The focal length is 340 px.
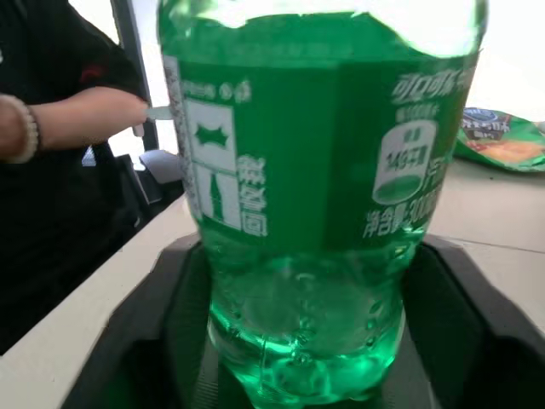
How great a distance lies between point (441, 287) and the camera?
2.76 inches

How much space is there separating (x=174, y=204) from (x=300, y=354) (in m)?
0.311

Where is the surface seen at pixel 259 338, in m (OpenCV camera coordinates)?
(-0.003, 0.033, 0.084)

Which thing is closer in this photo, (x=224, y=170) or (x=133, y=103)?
(x=224, y=170)

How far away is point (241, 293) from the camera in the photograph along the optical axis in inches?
3.12

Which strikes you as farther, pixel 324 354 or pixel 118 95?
pixel 118 95

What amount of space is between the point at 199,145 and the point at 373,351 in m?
0.067

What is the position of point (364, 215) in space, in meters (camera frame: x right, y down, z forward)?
(0.017, 0.002, 0.062)

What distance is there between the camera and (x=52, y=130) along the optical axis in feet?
1.362

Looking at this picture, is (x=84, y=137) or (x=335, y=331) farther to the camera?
(x=84, y=137)

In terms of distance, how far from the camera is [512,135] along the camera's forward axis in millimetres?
436

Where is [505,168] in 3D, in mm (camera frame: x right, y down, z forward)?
(261, -42, 373)

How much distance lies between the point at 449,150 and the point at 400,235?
1.9 centimetres

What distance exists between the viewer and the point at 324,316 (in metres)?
0.078

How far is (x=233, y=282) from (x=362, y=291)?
2.9 centimetres

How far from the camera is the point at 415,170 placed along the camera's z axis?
0.201 feet

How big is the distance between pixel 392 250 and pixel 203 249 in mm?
44

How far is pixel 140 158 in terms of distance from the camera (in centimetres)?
74.0

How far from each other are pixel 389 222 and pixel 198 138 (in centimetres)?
3.9

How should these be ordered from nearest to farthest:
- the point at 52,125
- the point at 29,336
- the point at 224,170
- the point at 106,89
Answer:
the point at 224,170
the point at 29,336
the point at 52,125
the point at 106,89

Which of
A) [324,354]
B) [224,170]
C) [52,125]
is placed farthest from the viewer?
[52,125]

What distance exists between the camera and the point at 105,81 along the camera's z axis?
529mm

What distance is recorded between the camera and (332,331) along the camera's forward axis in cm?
8.0
